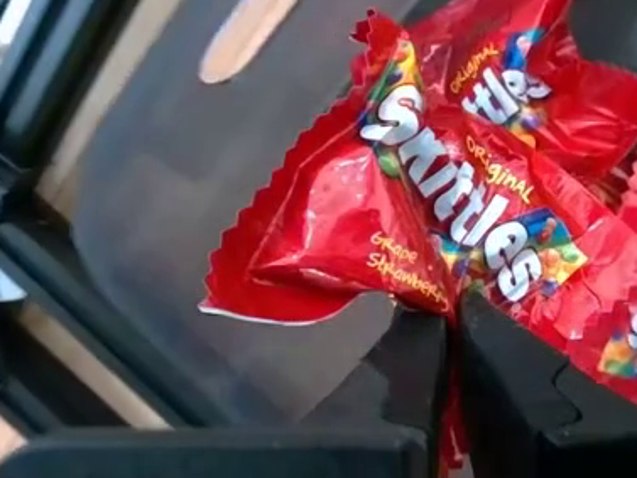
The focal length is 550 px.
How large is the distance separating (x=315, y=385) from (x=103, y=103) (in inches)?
4.97

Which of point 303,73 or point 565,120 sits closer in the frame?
point 565,120

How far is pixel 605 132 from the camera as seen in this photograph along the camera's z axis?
0.115 m

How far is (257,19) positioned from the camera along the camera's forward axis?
0.580 ft

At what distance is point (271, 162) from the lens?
7.36 inches

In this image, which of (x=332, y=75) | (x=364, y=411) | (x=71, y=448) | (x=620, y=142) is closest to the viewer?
(x=71, y=448)

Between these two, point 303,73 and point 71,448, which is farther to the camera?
point 303,73

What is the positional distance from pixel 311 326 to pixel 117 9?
125mm

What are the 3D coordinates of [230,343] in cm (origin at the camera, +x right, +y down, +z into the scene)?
(-3.2, 3.9, 21.1)

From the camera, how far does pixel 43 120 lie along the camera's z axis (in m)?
0.203

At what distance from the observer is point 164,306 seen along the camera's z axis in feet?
0.717

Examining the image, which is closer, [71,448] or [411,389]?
[71,448]

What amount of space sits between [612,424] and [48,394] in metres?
0.229

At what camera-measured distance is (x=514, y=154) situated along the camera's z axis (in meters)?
0.106

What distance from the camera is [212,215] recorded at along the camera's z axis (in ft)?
0.659

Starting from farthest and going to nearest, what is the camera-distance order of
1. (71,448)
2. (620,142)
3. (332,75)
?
1. (332,75)
2. (620,142)
3. (71,448)

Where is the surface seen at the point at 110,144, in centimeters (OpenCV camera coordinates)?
(-7.4, -3.5, 21.0)

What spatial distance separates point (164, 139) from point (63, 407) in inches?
4.57

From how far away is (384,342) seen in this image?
8.2 cm

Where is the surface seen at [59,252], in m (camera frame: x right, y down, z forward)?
(-0.095, 0.005, 0.218)

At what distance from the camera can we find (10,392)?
23.3 centimetres

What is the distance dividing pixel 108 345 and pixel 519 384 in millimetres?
182

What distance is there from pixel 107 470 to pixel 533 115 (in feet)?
0.354
